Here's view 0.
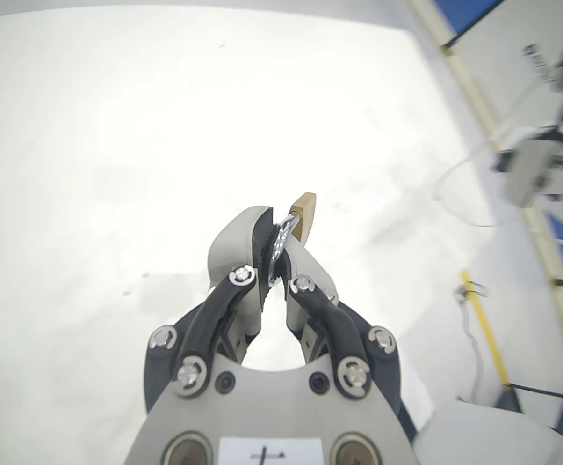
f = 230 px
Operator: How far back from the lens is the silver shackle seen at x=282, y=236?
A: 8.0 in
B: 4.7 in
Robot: B
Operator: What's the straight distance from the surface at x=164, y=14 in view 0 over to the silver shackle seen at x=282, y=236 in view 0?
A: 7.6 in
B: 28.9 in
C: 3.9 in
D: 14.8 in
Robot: D
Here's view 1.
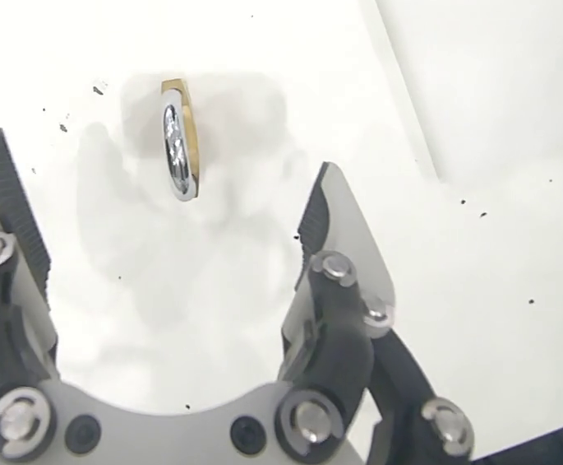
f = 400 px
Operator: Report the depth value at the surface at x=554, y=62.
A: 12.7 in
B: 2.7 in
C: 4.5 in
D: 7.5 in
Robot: D
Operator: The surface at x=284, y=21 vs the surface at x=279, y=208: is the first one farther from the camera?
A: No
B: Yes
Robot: A
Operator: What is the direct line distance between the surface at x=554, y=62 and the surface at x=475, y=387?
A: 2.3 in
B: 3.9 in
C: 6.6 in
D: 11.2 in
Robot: C
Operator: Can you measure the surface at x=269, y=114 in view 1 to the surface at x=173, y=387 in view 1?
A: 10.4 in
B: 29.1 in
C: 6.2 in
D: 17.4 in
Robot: C
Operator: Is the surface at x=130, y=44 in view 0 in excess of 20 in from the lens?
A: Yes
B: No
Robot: B
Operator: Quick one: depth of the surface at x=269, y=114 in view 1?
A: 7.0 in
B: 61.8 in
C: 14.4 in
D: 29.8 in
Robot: A
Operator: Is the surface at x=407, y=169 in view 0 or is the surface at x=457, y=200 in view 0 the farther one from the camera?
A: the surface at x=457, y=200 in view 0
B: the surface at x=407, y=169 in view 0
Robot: A
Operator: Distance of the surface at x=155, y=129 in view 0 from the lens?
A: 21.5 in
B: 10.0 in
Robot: B
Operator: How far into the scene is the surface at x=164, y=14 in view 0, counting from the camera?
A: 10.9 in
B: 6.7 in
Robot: A
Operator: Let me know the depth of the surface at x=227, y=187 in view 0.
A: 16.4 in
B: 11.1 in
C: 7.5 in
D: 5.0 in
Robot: B
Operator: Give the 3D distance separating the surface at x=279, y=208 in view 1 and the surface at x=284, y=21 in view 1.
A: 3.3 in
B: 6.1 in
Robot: A
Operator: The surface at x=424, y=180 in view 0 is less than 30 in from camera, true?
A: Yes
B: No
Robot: A
